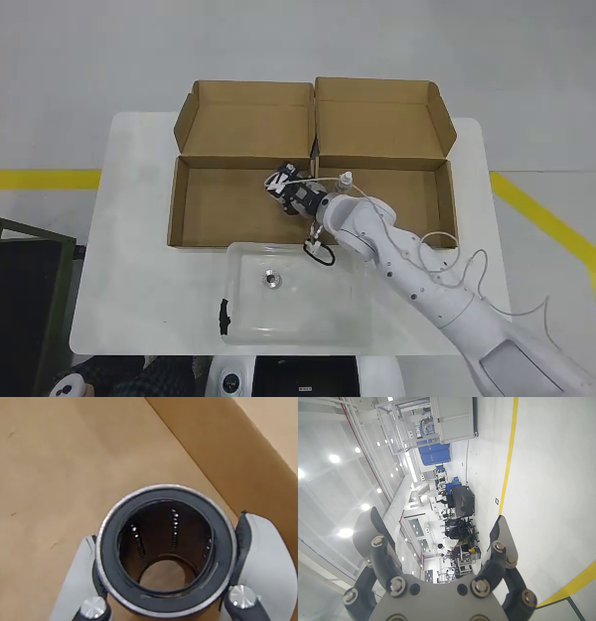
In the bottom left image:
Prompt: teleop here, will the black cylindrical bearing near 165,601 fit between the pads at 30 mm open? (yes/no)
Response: No.

